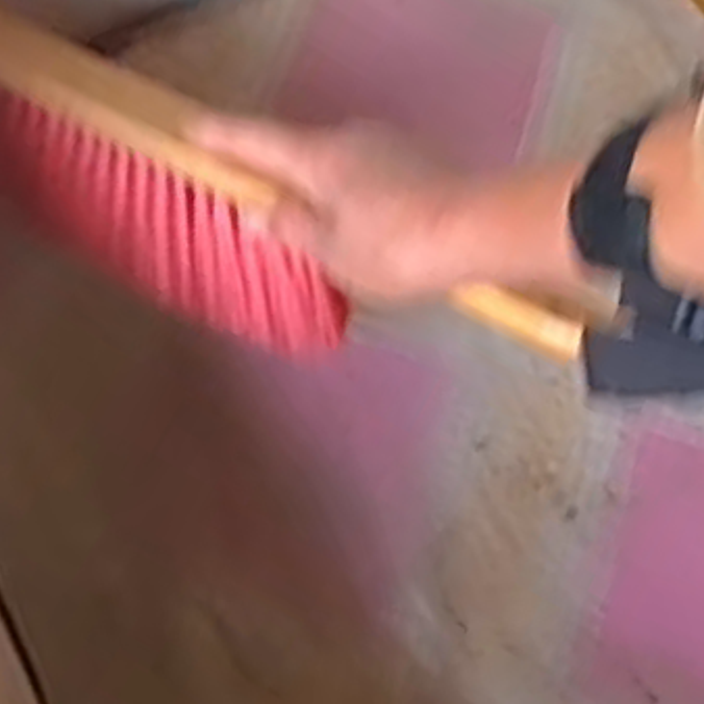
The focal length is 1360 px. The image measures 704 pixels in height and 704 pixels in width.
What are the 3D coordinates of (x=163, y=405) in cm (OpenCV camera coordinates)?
(-9.6, 2.7, 70.5)

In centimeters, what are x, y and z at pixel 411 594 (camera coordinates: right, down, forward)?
(2.9, 11.7, 65.7)

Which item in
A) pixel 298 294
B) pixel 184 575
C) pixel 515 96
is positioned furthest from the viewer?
pixel 515 96

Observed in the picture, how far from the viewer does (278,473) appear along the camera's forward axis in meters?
0.691

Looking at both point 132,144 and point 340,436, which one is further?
point 340,436

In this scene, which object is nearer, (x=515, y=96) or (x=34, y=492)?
(x=34, y=492)

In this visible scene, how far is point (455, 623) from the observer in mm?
649

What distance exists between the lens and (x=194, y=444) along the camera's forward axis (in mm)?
700

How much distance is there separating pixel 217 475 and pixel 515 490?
150 millimetres

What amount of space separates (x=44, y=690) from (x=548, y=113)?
0.424 m

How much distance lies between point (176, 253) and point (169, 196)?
2.6cm

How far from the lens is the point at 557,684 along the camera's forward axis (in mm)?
634

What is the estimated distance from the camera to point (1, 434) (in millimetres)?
696

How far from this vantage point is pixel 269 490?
68.8 cm

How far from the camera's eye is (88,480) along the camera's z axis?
27.22 inches

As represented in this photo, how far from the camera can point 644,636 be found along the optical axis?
64.4cm

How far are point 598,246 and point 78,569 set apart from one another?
341 millimetres

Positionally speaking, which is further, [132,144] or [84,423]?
[84,423]

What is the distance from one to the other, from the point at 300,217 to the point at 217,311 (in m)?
0.073

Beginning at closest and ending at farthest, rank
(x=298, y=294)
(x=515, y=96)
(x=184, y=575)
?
(x=298, y=294), (x=184, y=575), (x=515, y=96)

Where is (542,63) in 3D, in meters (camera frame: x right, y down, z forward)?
(0.115, -0.175, 0.811)

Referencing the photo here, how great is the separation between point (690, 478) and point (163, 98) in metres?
0.319

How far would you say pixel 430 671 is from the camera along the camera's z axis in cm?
64.1
